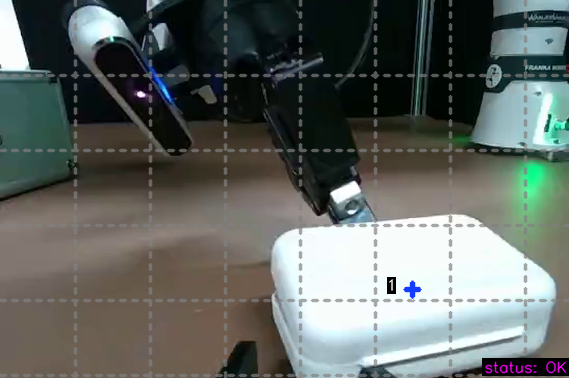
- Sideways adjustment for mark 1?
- 3.7cm to the right or so.
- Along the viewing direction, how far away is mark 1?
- Mark 1 sits about 14.8cm away.
